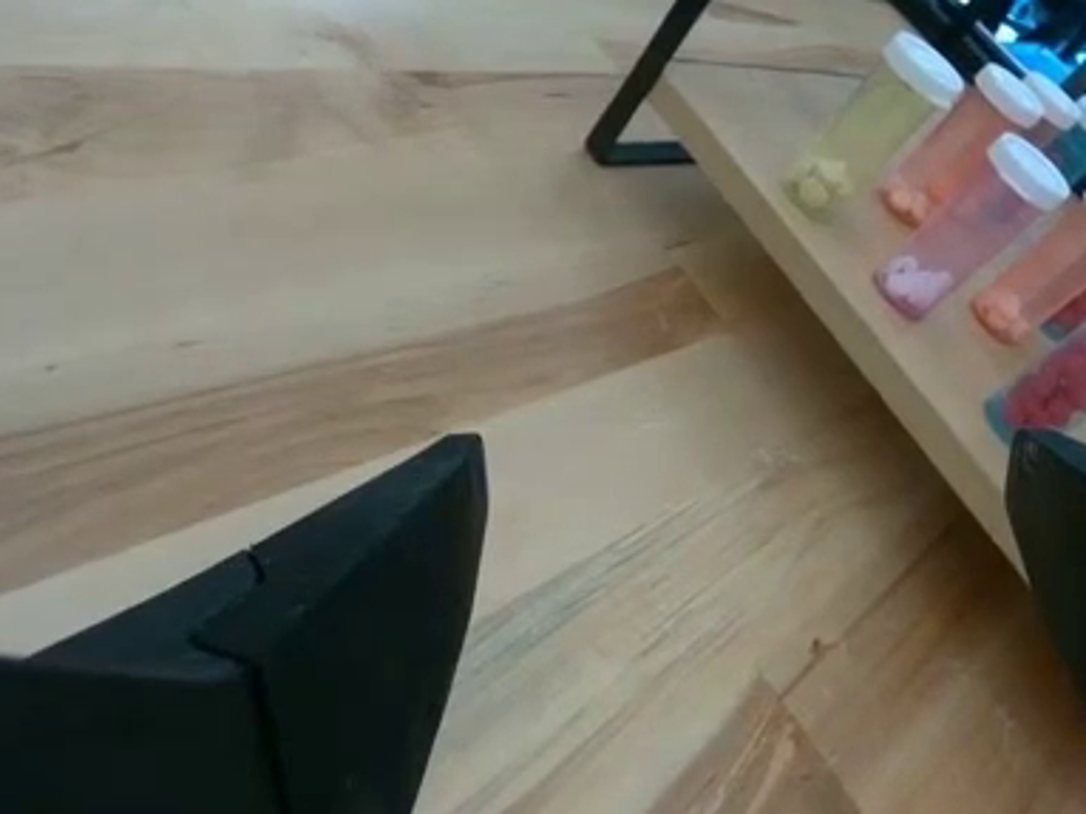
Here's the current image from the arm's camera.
Width-wise, the pink bottle @ <1016, 191> comes in at 0.9 inches.
The maximum extent of the pink bottle @ <1016, 191> is roughly 2.5 inches.
